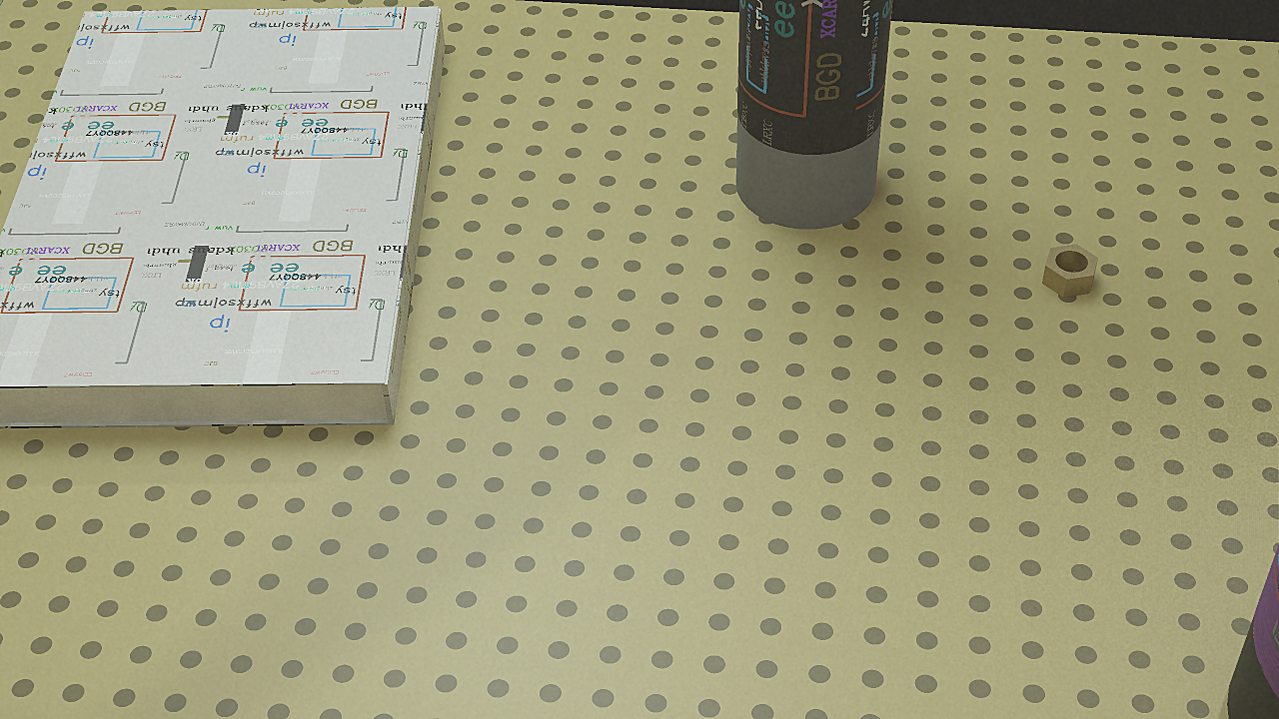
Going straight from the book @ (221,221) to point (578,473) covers 0.19 metres.
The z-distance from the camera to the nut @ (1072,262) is 0.75 metres.
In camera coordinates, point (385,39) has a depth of 0.84 metres.
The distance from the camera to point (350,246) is 0.74 metres.
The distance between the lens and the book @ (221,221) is 0.75 metres.
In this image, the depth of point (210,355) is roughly 0.70 metres.
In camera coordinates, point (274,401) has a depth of 0.70 metres.
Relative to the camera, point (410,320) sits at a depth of 0.74 metres.
